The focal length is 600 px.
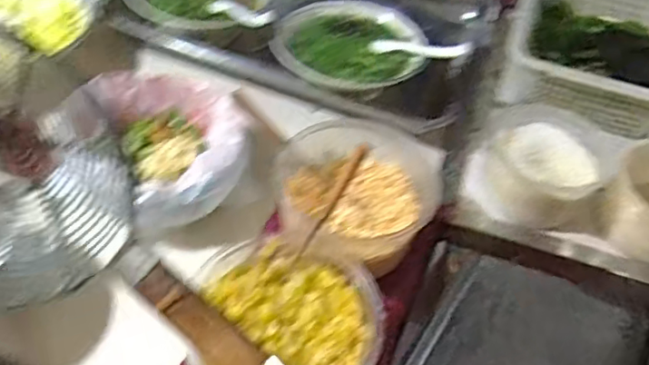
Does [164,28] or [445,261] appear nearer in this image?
[164,28]

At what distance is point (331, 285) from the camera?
1.732 ft

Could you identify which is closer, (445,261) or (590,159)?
(590,159)

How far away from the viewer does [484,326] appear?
1093 mm

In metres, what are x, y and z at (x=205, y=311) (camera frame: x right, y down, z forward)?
(-0.060, 0.065, 0.303)

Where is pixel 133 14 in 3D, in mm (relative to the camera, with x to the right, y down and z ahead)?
(-253, -223, 796)

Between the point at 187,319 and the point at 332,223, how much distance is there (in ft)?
0.971

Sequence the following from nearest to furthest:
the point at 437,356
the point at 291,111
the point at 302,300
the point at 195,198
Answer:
the point at 302,300, the point at 195,198, the point at 291,111, the point at 437,356

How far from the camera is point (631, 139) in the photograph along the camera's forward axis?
788 mm

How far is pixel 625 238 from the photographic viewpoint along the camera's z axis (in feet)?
2.191

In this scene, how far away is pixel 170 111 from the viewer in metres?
0.689

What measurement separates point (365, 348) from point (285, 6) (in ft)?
1.705

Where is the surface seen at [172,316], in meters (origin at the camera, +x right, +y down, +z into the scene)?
(-0.077, 0.068, 0.306)

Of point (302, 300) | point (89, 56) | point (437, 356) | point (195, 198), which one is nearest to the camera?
point (302, 300)

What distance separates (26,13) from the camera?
745mm

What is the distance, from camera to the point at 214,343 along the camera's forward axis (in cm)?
30.5

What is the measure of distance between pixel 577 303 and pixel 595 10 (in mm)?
509

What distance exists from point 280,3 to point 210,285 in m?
0.469

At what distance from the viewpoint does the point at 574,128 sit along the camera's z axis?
0.715m

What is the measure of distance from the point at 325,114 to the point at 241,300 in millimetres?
313

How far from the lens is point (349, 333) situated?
49.4 cm

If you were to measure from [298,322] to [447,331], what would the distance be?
64.1 cm

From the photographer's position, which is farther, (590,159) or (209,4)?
(209,4)
